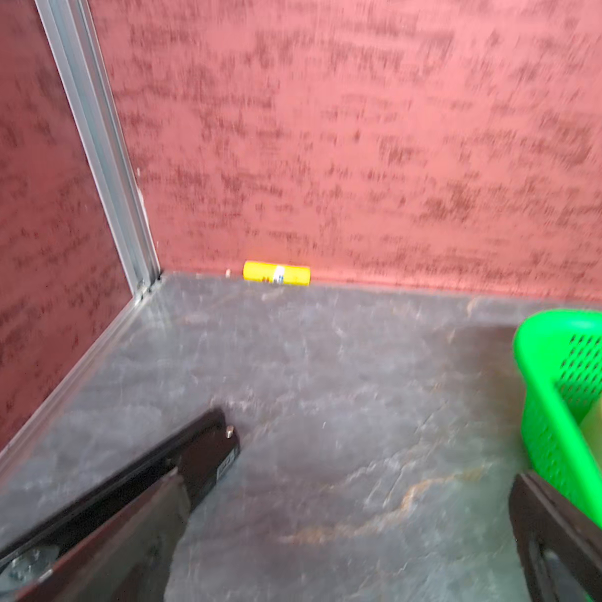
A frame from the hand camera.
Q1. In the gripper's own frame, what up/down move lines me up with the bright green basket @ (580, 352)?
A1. down by 9.4 cm

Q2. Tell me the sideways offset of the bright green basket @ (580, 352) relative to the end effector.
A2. right by 21.4 cm

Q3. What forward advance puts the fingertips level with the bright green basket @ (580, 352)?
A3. about 19.3 cm

